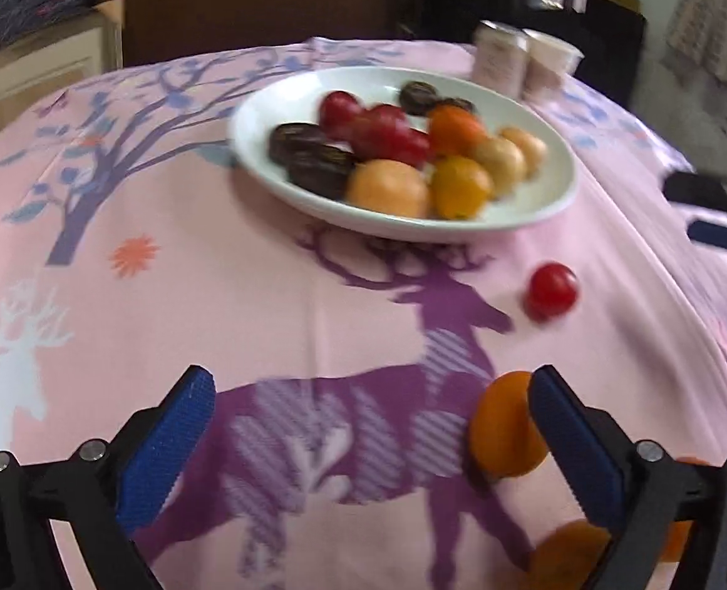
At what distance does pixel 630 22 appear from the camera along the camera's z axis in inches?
35.80

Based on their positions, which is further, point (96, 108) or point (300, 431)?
point (96, 108)

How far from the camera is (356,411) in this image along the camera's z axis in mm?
154

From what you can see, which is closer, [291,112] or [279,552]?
[279,552]

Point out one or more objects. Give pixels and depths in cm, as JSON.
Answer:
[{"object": "orange fruit", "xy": [505, 427], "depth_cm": 12.6}]

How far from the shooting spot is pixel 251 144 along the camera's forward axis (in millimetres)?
235

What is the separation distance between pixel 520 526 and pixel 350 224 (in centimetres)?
16.1

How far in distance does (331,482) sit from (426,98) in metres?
0.32

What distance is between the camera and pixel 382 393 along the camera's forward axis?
160 millimetres

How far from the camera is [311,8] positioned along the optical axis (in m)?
0.87

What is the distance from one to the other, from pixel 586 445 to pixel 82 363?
20.5 centimetres

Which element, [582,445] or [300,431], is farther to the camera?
[300,431]

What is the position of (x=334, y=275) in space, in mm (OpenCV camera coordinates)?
(-15, -10, 200)

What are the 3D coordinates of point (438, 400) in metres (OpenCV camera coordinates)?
(0.032, 0.046, 0.159)

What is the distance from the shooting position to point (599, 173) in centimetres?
29.9

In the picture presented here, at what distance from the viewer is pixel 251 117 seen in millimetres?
257

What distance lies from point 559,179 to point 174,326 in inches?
10.20

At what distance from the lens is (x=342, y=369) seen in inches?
6.55
